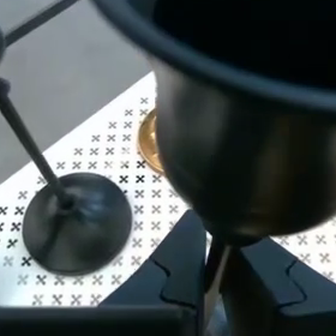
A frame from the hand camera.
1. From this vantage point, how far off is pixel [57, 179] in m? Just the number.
0.224
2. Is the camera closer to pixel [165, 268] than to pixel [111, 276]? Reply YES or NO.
YES.
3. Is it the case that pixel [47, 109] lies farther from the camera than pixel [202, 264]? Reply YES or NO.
YES.
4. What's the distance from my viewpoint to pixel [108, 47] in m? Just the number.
1.765
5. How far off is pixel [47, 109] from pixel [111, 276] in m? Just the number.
1.460
